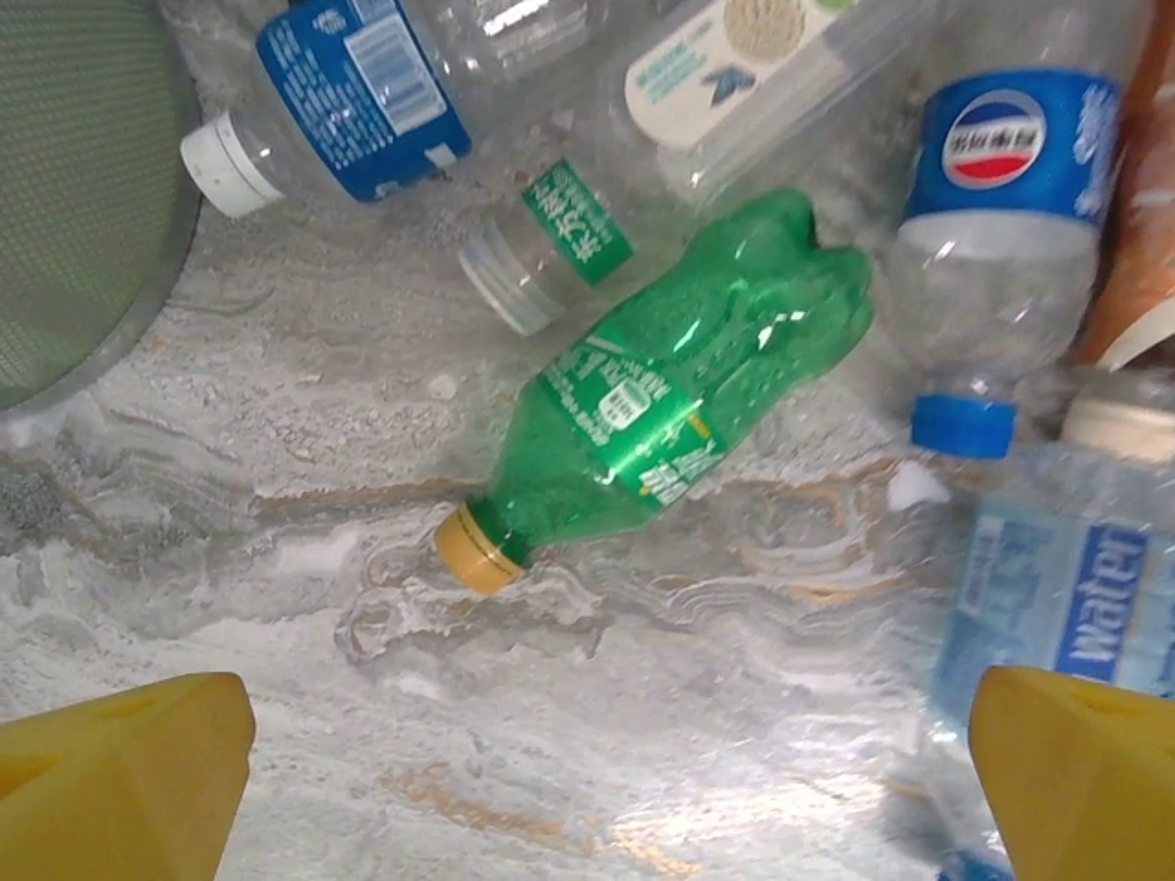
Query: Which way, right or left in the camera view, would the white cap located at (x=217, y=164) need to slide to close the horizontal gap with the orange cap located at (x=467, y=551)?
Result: Right.
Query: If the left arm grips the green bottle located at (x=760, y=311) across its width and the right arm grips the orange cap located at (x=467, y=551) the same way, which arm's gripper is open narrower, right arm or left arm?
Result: Right arm.
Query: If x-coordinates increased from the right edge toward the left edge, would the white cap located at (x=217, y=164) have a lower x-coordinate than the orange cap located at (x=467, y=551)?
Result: No.
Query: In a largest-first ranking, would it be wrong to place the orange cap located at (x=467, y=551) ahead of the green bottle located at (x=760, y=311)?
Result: Yes.
